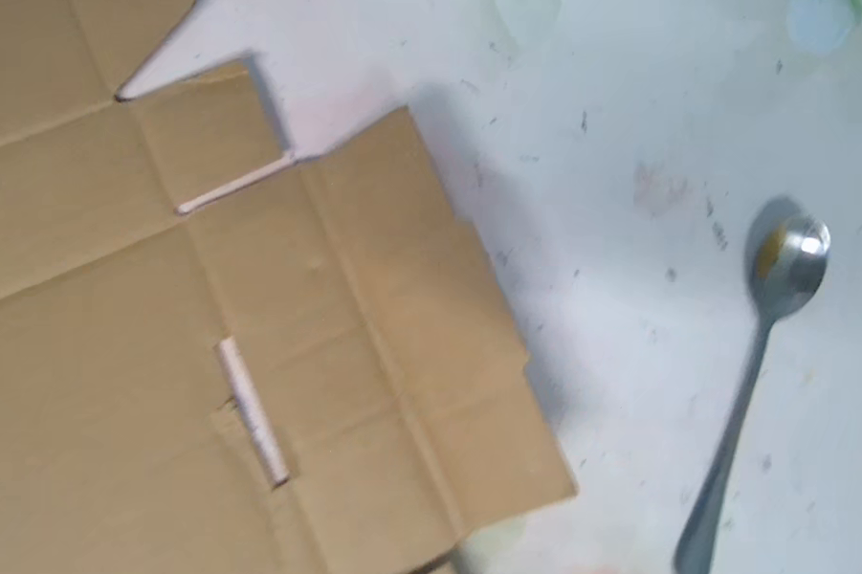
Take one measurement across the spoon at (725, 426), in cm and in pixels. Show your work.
True span ~ 16.0 cm
Edge pixels: (673, 564), (807, 215)
Apparent span = sqrt((807 - 673)**2 + (564 - 215)**2) = 374 px
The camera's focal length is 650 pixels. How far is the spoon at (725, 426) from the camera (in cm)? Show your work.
Distance = focal length * true span / apparent span = 650 * 16.0 / 374 = 27.8 cm
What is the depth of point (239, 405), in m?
0.256
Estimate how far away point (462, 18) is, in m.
0.304
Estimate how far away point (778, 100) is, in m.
0.330
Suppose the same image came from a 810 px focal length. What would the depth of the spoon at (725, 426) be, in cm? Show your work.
Distance = focal length * true span / apparent span = 810 * 16.0 / 374 = 34.7 cm
